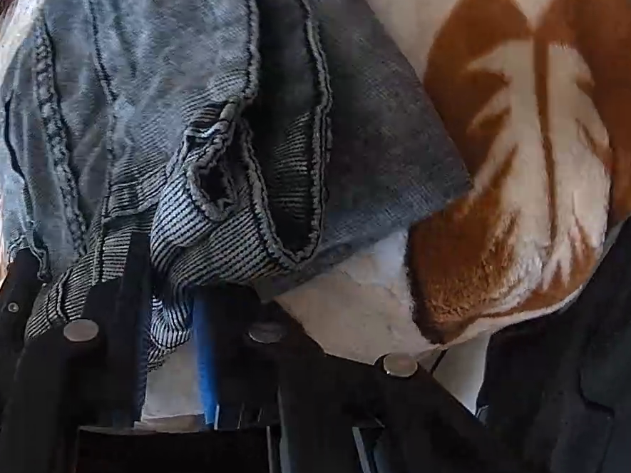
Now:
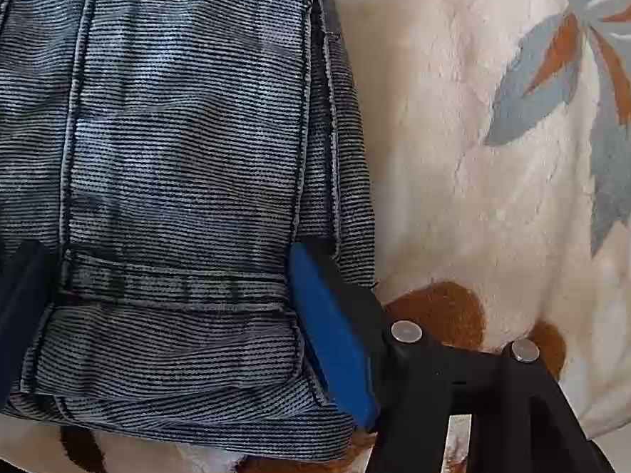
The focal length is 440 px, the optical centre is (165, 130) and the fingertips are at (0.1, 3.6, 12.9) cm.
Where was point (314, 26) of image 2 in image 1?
out of view
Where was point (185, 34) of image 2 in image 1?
[151, 11]
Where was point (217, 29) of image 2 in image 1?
out of view
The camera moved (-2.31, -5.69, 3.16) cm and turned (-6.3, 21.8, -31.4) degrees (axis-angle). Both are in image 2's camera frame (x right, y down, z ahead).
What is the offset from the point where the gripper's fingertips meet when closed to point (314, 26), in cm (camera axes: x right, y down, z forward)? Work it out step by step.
In image 1: out of view, so can't triangulate
Estimated depth ≈ 11.9 cm
Right of the camera ≈ 4.3 cm
Down from the camera ≈ -3.0 cm
From the fingertips = (right, down, depth) − fingertips = (4.3, -3.0, 11.9) − (0.1, 3.6, 12.9) = (4.2, -6.6, -1.0) cm
Would the fingertips close on that exact spot? no
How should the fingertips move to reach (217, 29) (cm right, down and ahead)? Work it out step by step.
In image 1: out of view, so can't triangulate
Estimated depth ≈ 12.0 cm
Right of the camera = (x − centre x) × depth ÷ focal length = (217 − 165) × 12.0 ÷ 440 = 1.4 cm
Down from the camera = (y − centre y) × depth ÷ focal length = (29 − 130) × 12.0 ÷ 440 = -2.8 cm
From the fingertips = (right, down, depth) − fingertips = (1.4, -2.8, 12.0) − (0.1, 3.6, 12.9) = (1.3, -6.4, -0.9) cm
Would the fingertips close on that exact spot? no
